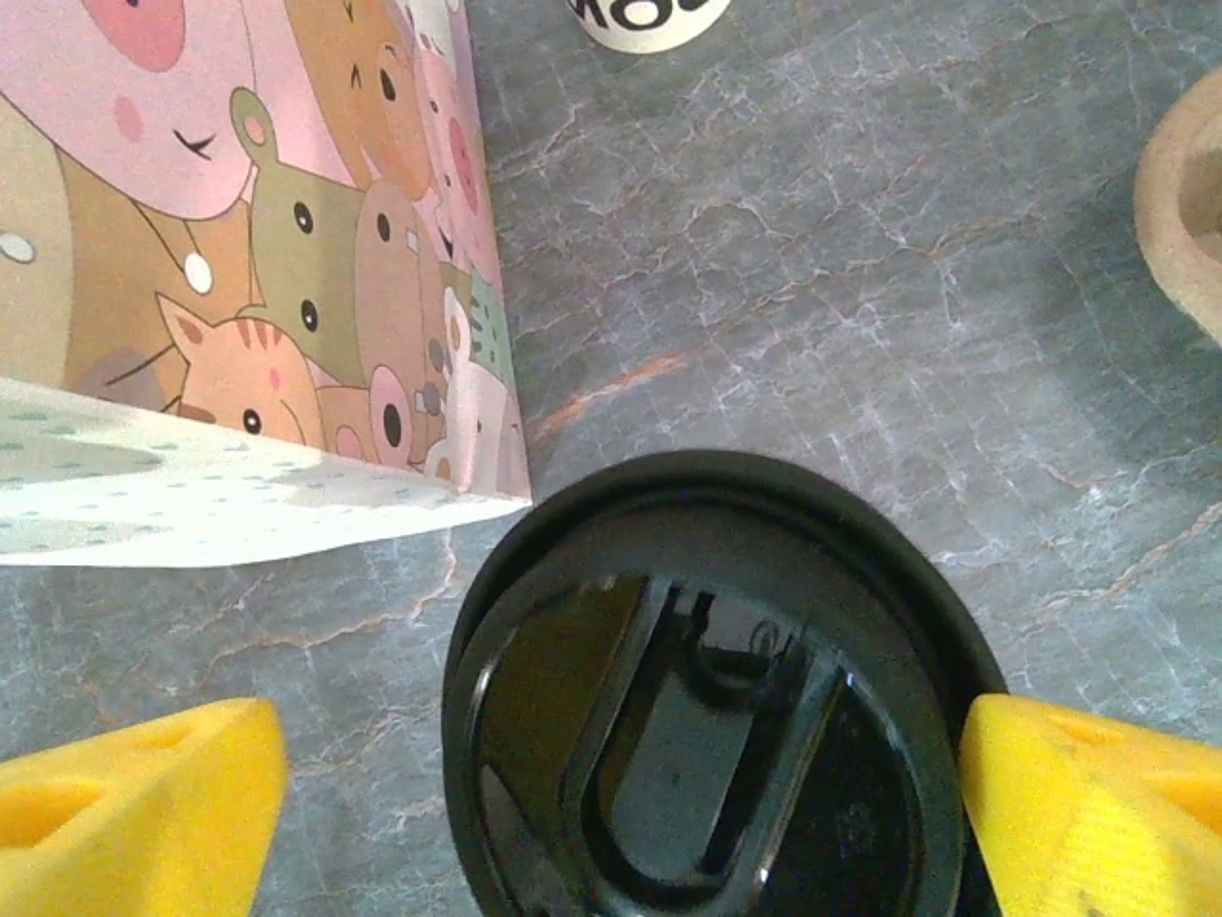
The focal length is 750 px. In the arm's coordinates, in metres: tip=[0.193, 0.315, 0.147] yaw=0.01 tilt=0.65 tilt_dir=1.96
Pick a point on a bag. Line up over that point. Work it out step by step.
Bag: pixel (289, 251)
Where the gripper would land: (643, 715)
Error right in the image ≈ -0.059 m
Error up in the image ≈ 0.074 m
Image right, in the arm's axes = (cos(yaw), sin(yaw)) = (cos(0.01), sin(0.01)) = (1.000, 0.010)
Image up, in the arm's axes = (-sin(yaw), cos(yaw)) = (-0.010, 1.000)
Move = error right · image right + error up · image up = -0.059 · (1.000, 0.010) + 0.074 · (-0.010, 1.000) = (-0.060, 0.073) m
Target = tip + move = (0.193, 0.315) + (-0.060, 0.073) = (0.133, 0.388) m
Length of the move = √((-0.060)² + 0.073²) = 0.094 m
Lined up before the move (within 0.02 m)? 0.094 ≥ 0.02, so no
